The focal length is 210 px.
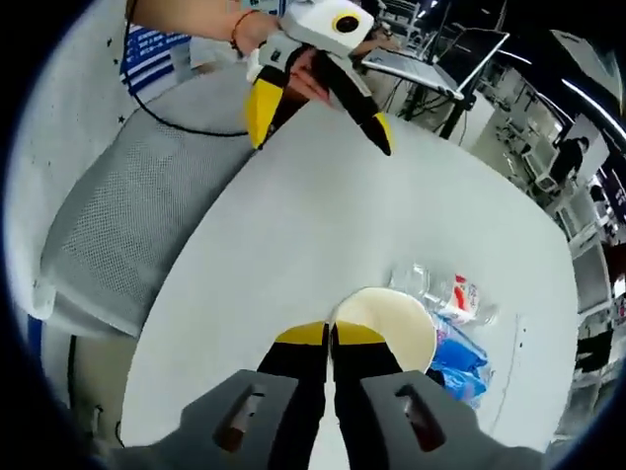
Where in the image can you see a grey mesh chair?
[126, 215]

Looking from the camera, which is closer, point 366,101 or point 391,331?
point 391,331

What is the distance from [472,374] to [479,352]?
0.044m

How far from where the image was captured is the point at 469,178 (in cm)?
38.6

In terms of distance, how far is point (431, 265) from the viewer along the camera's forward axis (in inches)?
10.46

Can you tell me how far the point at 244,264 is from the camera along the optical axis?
0.242 meters

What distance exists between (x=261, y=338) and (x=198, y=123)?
0.290m

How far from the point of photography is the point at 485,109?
1.071 meters

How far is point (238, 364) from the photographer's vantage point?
0.604ft

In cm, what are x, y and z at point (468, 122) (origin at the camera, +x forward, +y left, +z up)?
(127.4, -138.8, 100.7)

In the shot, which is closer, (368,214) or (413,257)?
(413,257)

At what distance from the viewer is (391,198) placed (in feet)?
1.039

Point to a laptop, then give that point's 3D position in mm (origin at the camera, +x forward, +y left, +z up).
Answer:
[413, 65], at (398, -282, 491)

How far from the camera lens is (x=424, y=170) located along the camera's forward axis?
367 millimetres

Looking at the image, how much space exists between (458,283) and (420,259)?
0.079 m

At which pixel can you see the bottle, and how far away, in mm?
[440,291], 194 mm

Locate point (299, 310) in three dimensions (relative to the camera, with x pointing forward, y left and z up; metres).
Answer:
(0.223, 0.016, -0.085)

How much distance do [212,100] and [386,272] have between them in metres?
0.351

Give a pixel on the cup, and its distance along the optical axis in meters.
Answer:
(393,329), 0.112 meters

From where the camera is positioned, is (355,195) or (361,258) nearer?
(361,258)

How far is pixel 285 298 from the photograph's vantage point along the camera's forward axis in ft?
0.747
